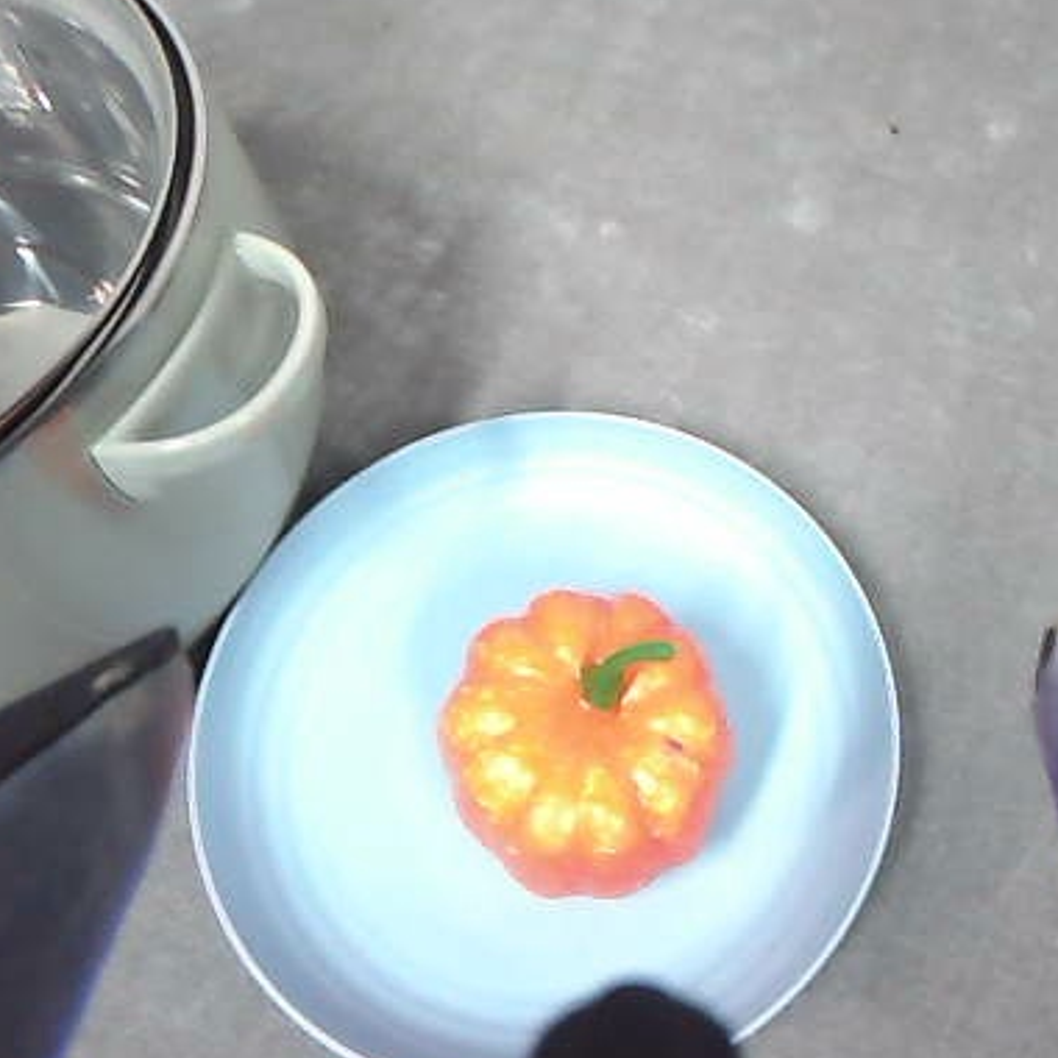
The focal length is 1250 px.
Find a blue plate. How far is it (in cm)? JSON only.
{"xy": [374, 917], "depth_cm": 35.2}
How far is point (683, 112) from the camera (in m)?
0.508
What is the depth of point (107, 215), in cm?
42.2
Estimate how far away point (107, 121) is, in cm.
39.1
